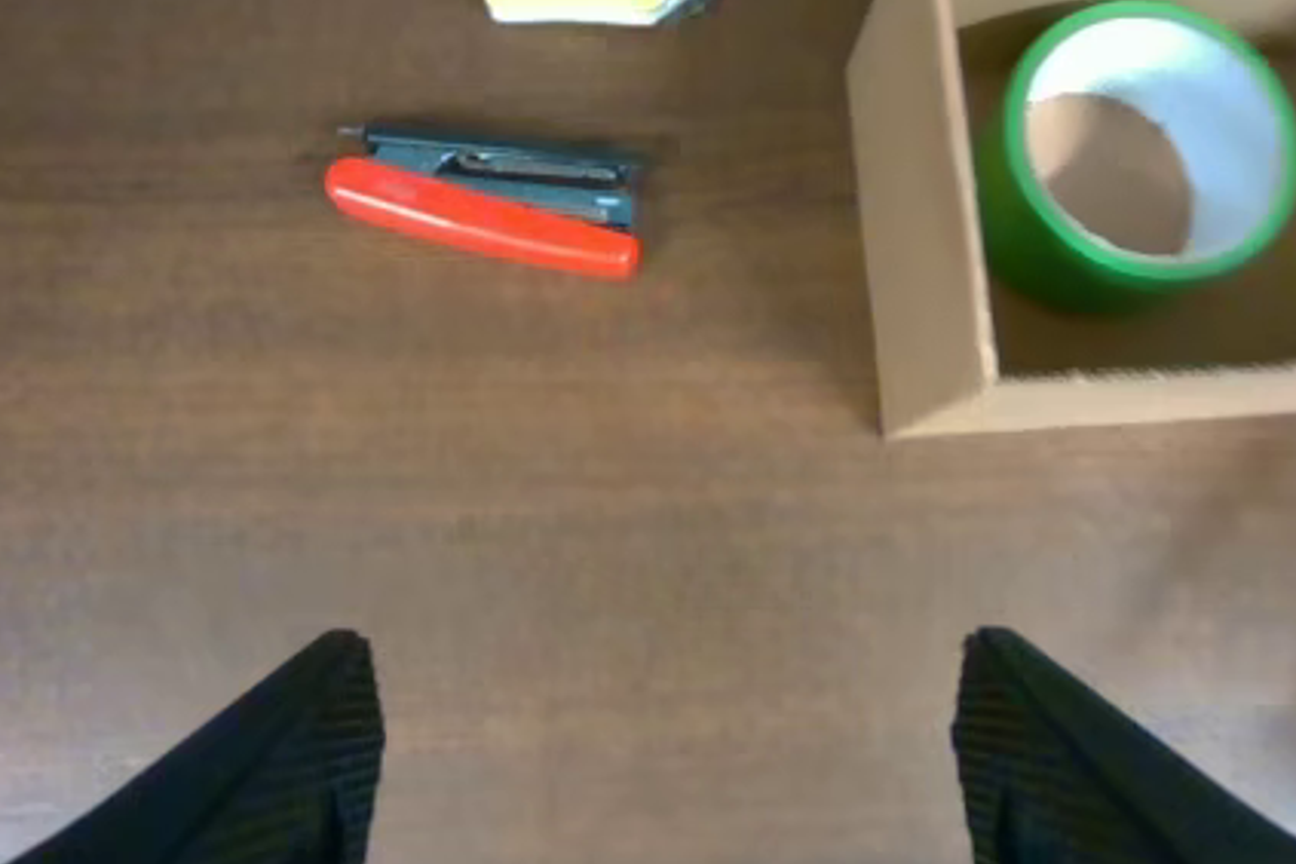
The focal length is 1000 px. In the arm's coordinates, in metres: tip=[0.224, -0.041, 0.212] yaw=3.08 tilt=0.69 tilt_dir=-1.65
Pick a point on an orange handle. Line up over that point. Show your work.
Orange handle: pixel (396, 200)
Where the gripper would land: (667, 598)
Gap right in the picture ≈ -0.088 m
Gap up in the picture ≈ 0.123 m
Picture right, in the arm's axes = (cos(yaw), sin(yaw)) = (cos(3.08), sin(3.08)) = (-0.998, 0.062)
Picture up, in the arm's axes = (-sin(yaw), cos(yaw)) = (-0.062, -0.998)
Move = gap right × picture right + gap up × picture up = -0.088 × (-0.998, 0.062) + 0.123 × (-0.062, -0.998) = (0.080, -0.128) m
New position = tip + move = (0.224, -0.041) + (0.080, -0.128) = (0.304, -0.169) m
Length of the move = √(0.080² + (-0.128)²) = 0.151 m
Lined up to begin with (within 0.02 m)? 0.151 ≥ 0.02, so no
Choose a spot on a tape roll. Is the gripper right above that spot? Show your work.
Tape roll: pixel (1132, 59)
Where the gripper would land: (667, 598)
Gap right in the picture ≈ 0.152 m
Gap up in the picture ≈ 0.174 m
Picture right, in the arm's axes = (cos(yaw), sin(yaw)) = (cos(3.08), sin(3.08)) = (-0.998, 0.062)
Picture up, in the arm's axes = (-sin(yaw), cos(yaw)) = (-0.062, -0.998)
Move = gap right × picture right + gap up × picture up = 0.152 × (-0.998, 0.062) + 0.174 × (-0.062, -0.998) = (-0.162, -0.164) m
New position = tip + move = (0.224, -0.041) + (-0.162, -0.164) = (0.062, -0.205) m
Length of the move = √((-0.162)² + (-0.164)²) = 0.231 m
Lined up (within 0.02 m)? 0.231 ≥ 0.02, so no
